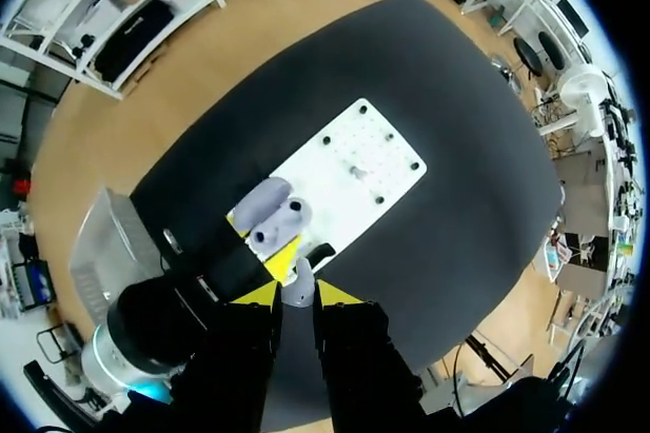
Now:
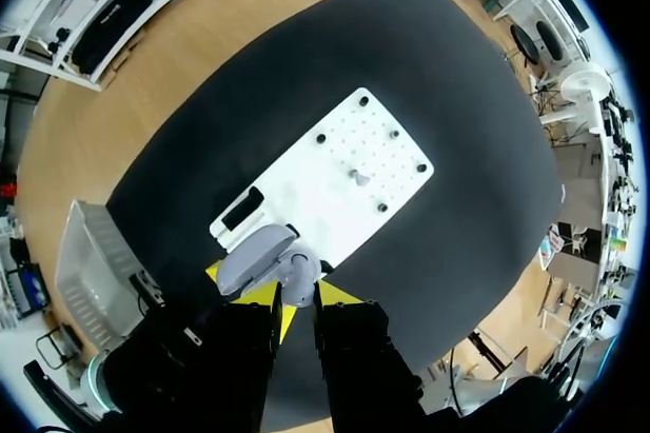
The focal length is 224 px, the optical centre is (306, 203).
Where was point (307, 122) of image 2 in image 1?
[314, 127]
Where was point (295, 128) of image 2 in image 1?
[304, 131]
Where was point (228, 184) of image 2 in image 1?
[245, 178]
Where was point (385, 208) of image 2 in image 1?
[382, 200]
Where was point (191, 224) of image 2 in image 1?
[210, 214]
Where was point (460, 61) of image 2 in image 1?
[453, 72]
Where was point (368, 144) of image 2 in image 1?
[366, 146]
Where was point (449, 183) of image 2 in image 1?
[443, 181]
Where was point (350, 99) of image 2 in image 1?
[351, 108]
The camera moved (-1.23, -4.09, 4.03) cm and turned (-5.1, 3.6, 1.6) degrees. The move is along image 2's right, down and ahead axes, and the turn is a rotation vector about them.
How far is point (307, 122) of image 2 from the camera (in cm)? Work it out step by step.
Same point in image 1: (314, 127)
Lens distortion: small
Corrected for the turn = (314, 127) rotated by (5.1, -3.6, -1.6) degrees = (297, 104)
Disparity in y = 104 - 122 = -18 px
Pixels from centre = 104 - 203 = -99 px
Depth = (focal length * move down - pixels from centre * move ahead) / disparity = (224 * (-4.09) - (-99) * 4.03) / (-18) = (-916.16 - (-398.97)) / (-18) = -517.19 / (-18) = 28.7 cm
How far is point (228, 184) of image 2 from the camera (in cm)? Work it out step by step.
Same point in image 1: (245, 178)
Lens distortion: small
Corrected for the turn = (245, 178) rotated by (5.1, -3.6, -1.6) degrees = (228, 159)
Disparity in y = 159 - 184 = -25 px
Pixels from centre = 159 - 203 = -44 px
Depth = (focal length * move down - pixels from centre * move ahead) / disparity = (224 * (-4.09) - (-44) * 4.03) / (-25) = (-916.16 - (-177.32)) / (-25) = -738.84 / (-25) = 29.6 cm
